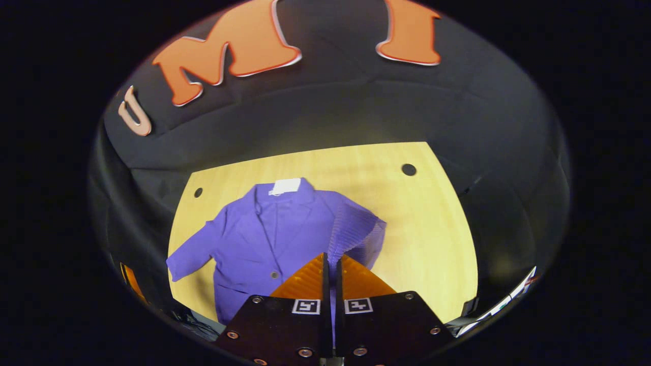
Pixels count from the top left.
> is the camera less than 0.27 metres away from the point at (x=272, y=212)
Nope
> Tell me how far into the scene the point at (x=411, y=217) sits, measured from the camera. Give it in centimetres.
Close to 41.0 centimetres.
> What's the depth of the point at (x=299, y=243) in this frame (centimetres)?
About 39.2 centimetres.
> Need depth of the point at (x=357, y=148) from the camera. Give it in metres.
The point at (x=357, y=148) sits about 0.582 metres away.
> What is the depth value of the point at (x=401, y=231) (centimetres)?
I'd estimate 38.9 centimetres.
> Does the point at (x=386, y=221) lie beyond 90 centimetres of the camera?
Nope
